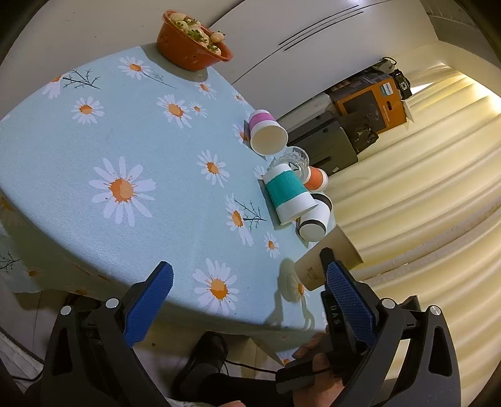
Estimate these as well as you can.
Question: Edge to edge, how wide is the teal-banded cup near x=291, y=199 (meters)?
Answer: 0.059 m

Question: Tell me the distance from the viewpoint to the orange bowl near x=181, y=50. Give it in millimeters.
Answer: 237 mm

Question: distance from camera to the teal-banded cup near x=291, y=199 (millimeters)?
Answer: 306 mm

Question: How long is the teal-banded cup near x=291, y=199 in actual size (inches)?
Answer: 3.7 in

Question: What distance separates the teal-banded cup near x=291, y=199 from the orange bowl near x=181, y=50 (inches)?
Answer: 13.0 in

